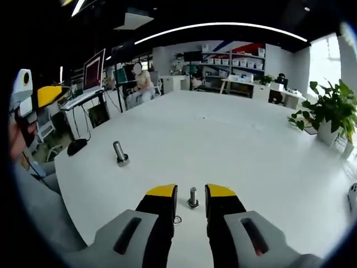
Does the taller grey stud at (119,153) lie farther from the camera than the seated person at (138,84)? no
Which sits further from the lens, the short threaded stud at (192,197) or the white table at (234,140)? the white table
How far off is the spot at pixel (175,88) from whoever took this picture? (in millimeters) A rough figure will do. ~3216 mm
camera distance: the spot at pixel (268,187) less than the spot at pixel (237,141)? yes
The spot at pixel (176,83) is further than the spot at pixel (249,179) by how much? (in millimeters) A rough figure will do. ~2950 mm
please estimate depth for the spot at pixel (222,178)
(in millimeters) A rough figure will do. ~243 mm
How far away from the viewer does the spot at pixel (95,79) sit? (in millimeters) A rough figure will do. ~495 mm
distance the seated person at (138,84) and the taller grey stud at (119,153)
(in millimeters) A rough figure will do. ~2226 mm
